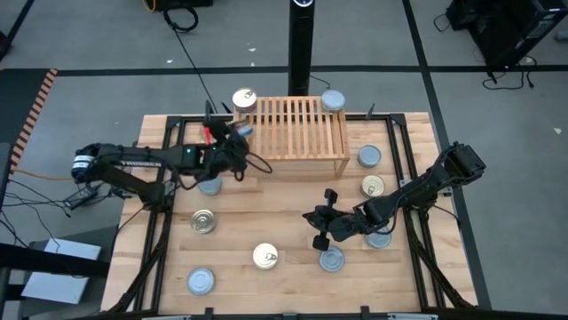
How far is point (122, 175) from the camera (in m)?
0.789
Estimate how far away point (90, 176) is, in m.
0.672
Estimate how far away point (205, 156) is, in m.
0.714
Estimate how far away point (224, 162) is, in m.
0.699
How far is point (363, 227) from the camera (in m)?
0.747
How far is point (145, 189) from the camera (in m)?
0.873
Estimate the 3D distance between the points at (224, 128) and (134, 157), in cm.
23.8
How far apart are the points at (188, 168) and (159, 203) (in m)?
0.305
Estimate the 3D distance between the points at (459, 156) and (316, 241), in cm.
43.4
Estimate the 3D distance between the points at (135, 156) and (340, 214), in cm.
56.2
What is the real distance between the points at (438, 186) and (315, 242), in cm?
36.3
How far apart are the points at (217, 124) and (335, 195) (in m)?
0.417
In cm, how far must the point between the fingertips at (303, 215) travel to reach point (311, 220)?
4.4
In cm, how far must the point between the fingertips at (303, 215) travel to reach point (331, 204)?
10.6
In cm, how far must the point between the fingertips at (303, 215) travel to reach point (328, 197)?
11.5
